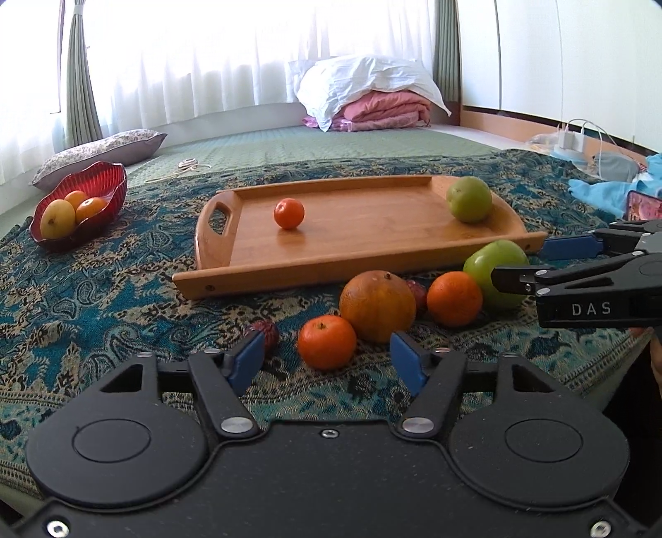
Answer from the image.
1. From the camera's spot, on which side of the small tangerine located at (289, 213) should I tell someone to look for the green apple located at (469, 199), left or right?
right
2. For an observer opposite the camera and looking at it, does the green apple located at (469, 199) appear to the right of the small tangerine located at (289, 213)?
no
